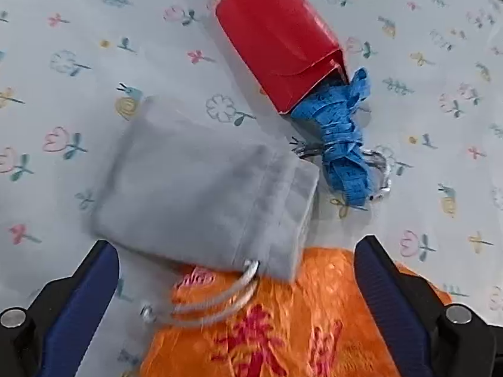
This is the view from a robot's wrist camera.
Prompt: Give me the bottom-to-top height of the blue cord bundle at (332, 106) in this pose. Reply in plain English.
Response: The blue cord bundle at (332, 106) stands 2.0 cm high.

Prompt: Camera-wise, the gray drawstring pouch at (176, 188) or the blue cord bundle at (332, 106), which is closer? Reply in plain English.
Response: Looking at the gray drawstring pouch at (176, 188) and the blue cord bundle at (332, 106), the camera sits closer to the gray drawstring pouch.

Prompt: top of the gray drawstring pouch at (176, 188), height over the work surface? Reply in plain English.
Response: The top of the gray drawstring pouch at (176, 188) is 3.3 cm above the work surface.

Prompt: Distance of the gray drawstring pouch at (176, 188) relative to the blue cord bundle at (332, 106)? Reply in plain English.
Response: Between the blue cord bundle at (332, 106) and the gray drawstring pouch at (176, 188), the distance is 9.0 cm.

